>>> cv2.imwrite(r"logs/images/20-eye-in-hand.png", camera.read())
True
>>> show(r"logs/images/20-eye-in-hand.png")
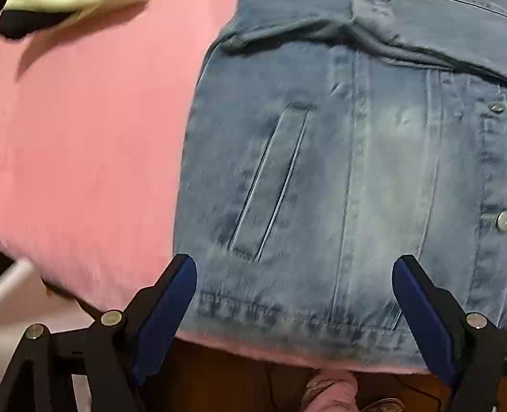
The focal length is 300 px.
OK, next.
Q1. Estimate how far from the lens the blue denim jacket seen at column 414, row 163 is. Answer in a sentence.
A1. The depth is 20.4 cm.

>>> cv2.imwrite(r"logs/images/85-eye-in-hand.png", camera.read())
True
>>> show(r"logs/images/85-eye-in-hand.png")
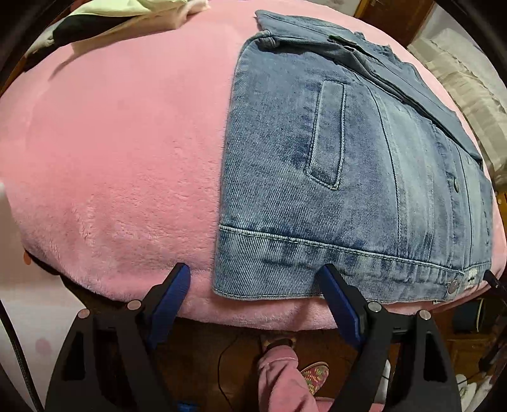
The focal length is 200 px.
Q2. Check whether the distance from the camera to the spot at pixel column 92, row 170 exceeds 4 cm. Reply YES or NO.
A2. YES.

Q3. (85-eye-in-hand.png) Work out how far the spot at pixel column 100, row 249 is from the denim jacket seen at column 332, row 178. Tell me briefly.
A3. About 15.9 cm.

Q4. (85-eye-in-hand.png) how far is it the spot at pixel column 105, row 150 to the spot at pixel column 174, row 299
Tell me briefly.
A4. roughly 11.5 cm

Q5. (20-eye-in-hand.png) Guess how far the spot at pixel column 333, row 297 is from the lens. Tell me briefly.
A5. Roughly 20.2 cm.

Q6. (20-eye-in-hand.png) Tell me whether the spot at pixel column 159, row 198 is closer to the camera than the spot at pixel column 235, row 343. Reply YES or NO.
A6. NO.

